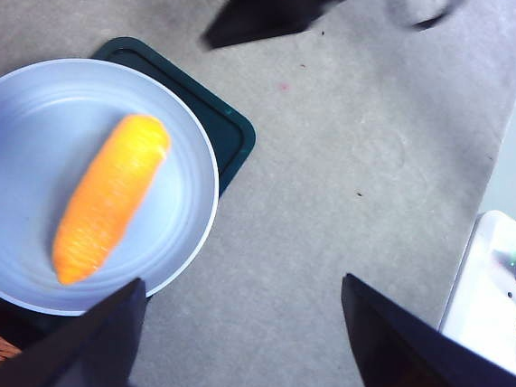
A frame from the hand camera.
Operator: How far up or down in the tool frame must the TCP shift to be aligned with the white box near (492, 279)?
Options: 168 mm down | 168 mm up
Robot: 168 mm down
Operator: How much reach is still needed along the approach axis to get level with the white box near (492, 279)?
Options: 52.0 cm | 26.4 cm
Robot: 26.4 cm
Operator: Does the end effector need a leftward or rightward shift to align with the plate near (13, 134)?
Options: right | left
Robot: left
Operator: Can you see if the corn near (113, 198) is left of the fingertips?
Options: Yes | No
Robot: Yes
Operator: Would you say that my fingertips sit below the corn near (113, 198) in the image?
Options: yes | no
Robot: yes
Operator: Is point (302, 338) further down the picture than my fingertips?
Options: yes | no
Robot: yes
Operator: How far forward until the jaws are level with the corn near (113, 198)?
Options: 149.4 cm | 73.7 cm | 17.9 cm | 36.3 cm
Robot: 17.9 cm
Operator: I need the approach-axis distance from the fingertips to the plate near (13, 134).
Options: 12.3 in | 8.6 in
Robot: 8.6 in
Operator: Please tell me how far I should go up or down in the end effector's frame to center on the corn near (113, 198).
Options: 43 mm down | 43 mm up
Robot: 43 mm down
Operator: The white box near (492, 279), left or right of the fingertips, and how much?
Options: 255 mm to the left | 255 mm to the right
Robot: 255 mm to the right
